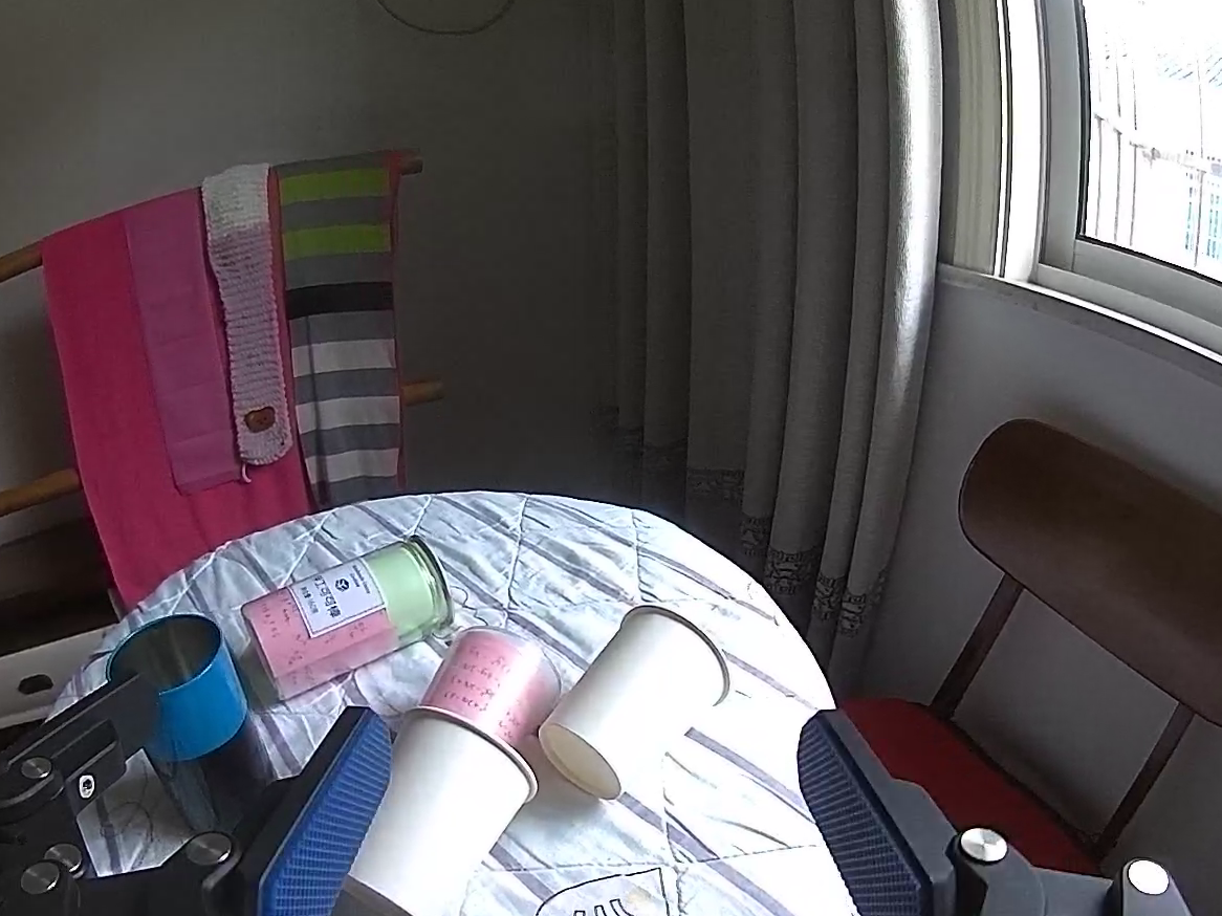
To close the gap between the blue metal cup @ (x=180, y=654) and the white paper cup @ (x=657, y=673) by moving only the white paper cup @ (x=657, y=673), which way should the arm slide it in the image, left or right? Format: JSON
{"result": "left"}

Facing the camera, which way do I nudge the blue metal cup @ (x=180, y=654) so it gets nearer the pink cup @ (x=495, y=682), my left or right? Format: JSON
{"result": "left"}

